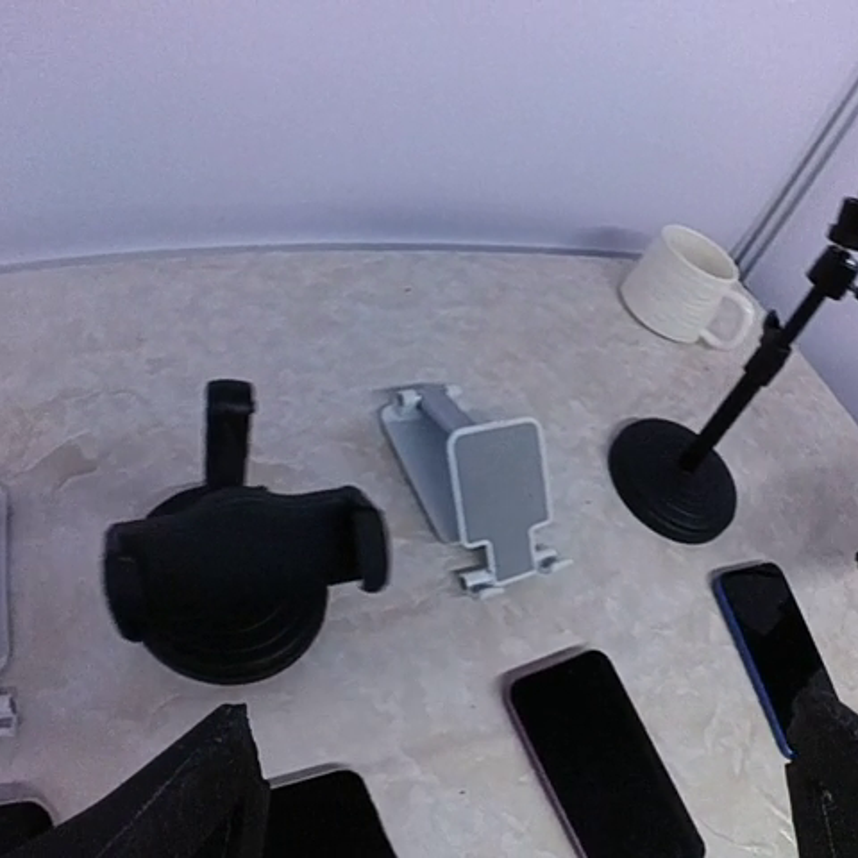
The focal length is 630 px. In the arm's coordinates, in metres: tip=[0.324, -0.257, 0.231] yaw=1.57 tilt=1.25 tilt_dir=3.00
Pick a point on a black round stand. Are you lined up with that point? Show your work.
Black round stand: pixel (229, 580)
Going straight down, the gripper lands at: (341, 846)
Offset right in the picture ≈ -0.057 m
Offset up in the picture ≈ 0.048 m
Picture right, in the arm's axes = (cos(yaw), sin(yaw)) = (cos(1.57), sin(1.57)) = (0.001, 1.000)
Picture up, in the arm's axes = (-sin(yaw), cos(yaw)) = (-1.000, 0.001)
Move = offset right × picture right + offset up × picture up = -0.057 × (0.001, 1.000) + 0.048 × (-1.000, 0.001) = (-0.048, -0.057) m
Target = tip + move = (0.324, -0.257) + (-0.048, -0.057) = (0.276, -0.314) m
Length of the move = √((-0.048)² + (-0.057)²) = 0.075 m
Lined up (within 0.02 m)? 0.075 ≥ 0.02, so no
